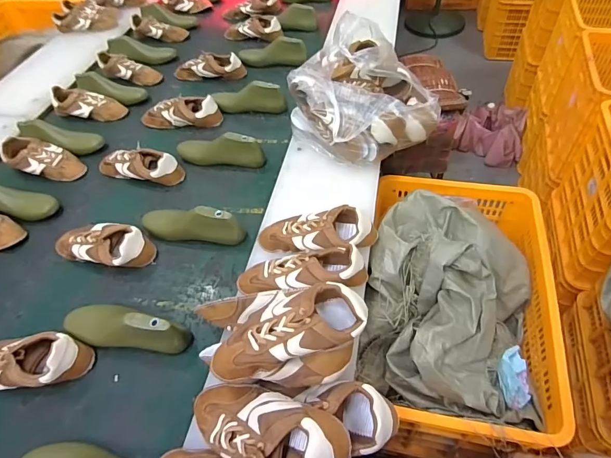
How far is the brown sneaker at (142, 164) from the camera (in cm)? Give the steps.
Edge pixels: (101, 161), (185, 173)
Actual size across the line of sight ≈ 22.5 cm
Apparent size = √((185 − 101)² + (173 − 161)²) = 85 px
Focal length ≈ 380 px
Depth = focal length × actual size / apparent size = 380 × 22.5 / 85 = 100.6 cm
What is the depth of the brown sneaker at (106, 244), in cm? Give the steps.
Edge pixels: (56, 242), (157, 249)
Actual size across the line of sight ≈ 22.6 cm
Apparent size = √((157 − 56)² + (249 − 242)²) = 101 px
Depth = focal length × actual size / apparent size = 380 × 22.6 / 101 = 85.0 cm
